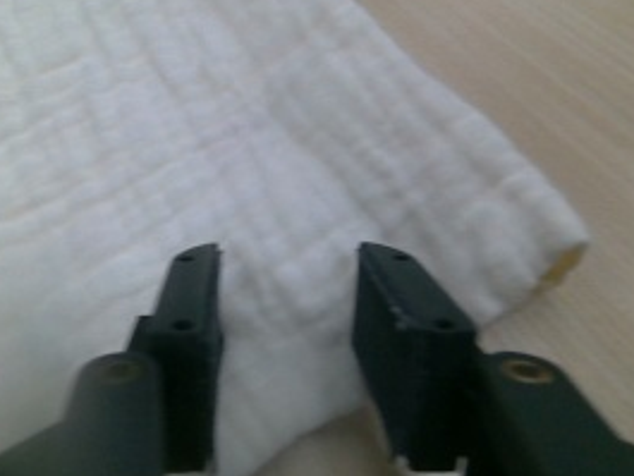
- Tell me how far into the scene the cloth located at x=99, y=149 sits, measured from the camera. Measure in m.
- The depth is 0.118 metres.
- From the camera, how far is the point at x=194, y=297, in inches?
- Approximately 3.0 inches.
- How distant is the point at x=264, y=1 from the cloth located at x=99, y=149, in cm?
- Just about 6.7 centimetres.
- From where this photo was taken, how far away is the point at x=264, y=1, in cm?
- The camera is 14.9 centimetres from the point at x=264, y=1.
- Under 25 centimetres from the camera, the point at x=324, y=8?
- Yes
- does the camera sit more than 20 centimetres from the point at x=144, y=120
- No
